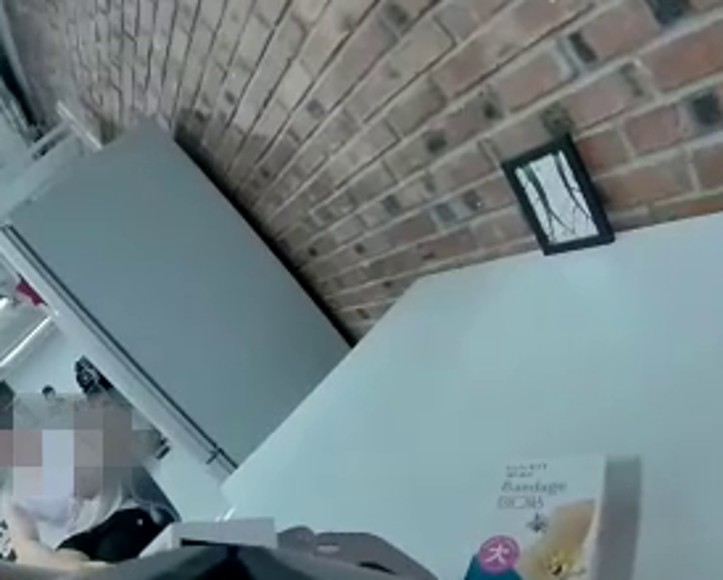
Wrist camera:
How far off is the point at (172, 404) from whoever took this picture (centimeters)? Digits only.
Answer:
90.2
If I'm looking through this camera, how far away is the point at (471, 138) (centimeters)? Digits only.
Answer:
62.6
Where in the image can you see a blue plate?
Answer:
No blue plate in view.
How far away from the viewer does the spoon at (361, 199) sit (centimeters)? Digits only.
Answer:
No spoon visible.
